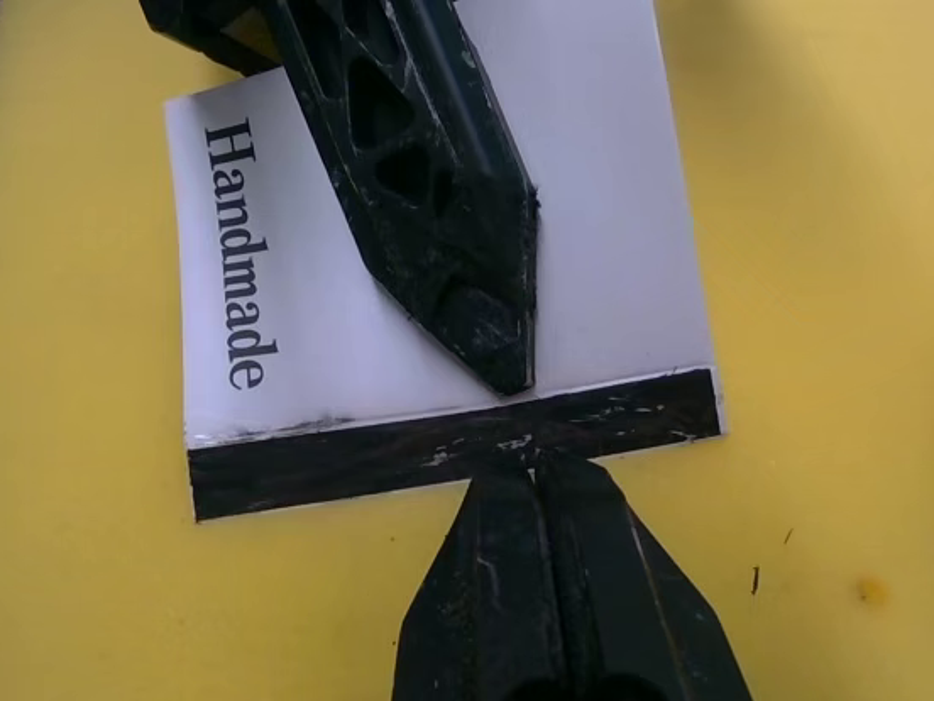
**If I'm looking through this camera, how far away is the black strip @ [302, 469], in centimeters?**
10.4 cm

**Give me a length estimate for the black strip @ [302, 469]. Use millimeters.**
83 mm

